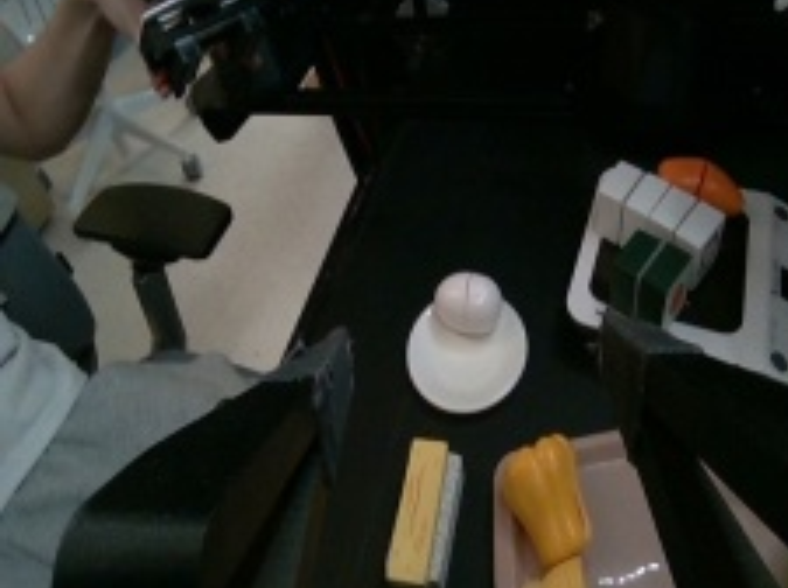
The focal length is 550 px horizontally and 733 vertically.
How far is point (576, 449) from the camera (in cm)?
38.3
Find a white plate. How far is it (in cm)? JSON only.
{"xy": [464, 376], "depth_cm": 43.4}
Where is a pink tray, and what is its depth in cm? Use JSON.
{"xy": [632, 582], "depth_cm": 33.5}
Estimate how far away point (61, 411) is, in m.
0.569
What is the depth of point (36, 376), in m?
0.561
